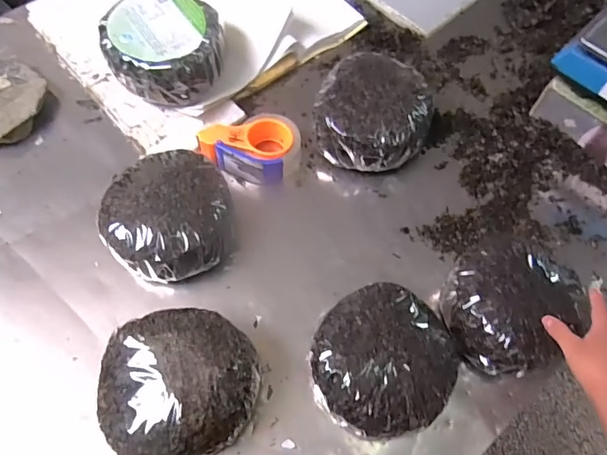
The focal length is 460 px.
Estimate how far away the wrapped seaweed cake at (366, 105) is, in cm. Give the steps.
Edges: (373, 52), (373, 173)
Real size ~ 20.8 cm
Apparent size = 173 - 52 = 121 px
Depth = focal length * real size / apparent size = 460 * 20.8 / 121 = 79.1 cm
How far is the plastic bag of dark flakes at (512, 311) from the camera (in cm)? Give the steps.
Edges: (439, 306), (588, 306)
Real size ~ 21.4 cm
Apparent size = 588 - 439 = 149 px
Depth = focal length * real size / apparent size = 460 * 21.4 / 149 = 66.1 cm
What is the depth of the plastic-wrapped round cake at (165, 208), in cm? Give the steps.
Edges: (97, 217), (233, 217)
Real size ~ 20.8 cm
Apparent size = 233 - 97 = 136 px
Depth = focal length * real size / apparent size = 460 * 20.8 / 136 = 70.4 cm
